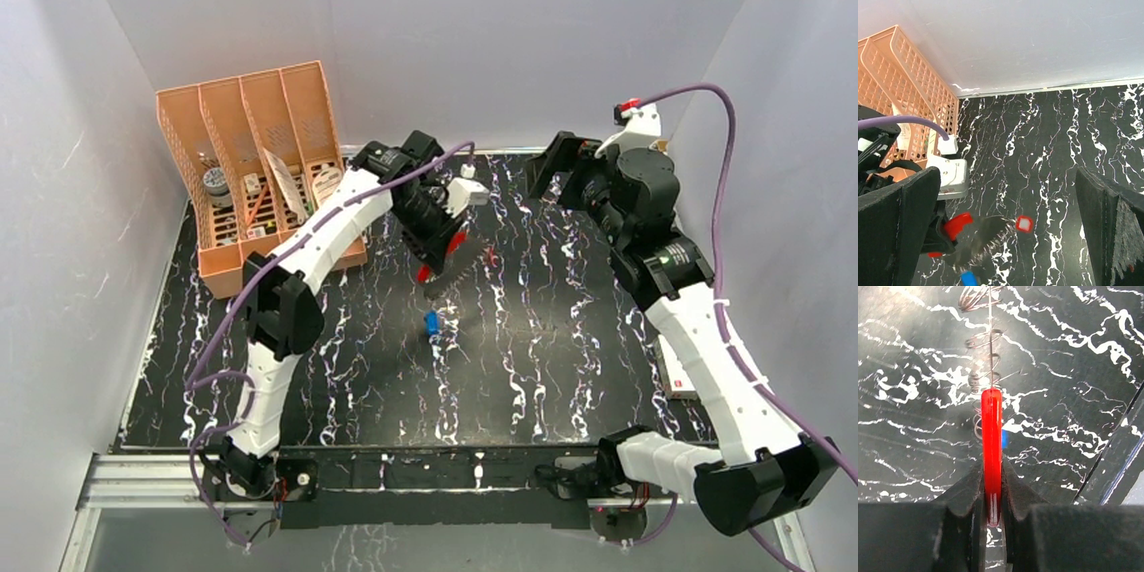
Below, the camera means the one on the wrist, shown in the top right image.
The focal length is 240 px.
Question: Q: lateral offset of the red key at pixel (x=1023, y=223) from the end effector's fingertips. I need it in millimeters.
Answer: Right 18 millimeters

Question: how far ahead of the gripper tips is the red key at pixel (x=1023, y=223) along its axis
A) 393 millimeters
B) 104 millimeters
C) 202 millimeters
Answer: B) 104 millimeters

